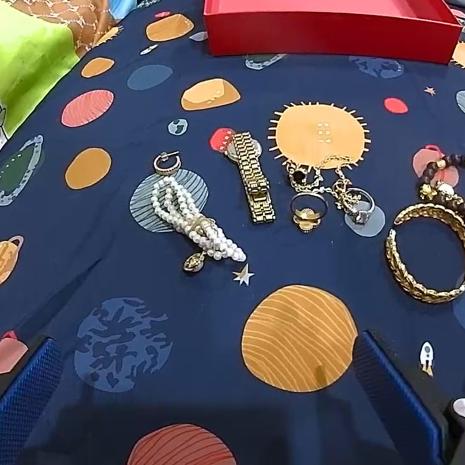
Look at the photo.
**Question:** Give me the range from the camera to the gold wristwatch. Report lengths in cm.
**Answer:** 22.0 centimetres

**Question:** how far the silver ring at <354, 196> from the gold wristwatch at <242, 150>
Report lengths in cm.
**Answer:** 7.5 centimetres

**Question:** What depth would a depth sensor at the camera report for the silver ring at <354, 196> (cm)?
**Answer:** 19.4 centimetres

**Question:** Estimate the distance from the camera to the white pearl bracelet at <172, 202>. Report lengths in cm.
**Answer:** 20.4 centimetres

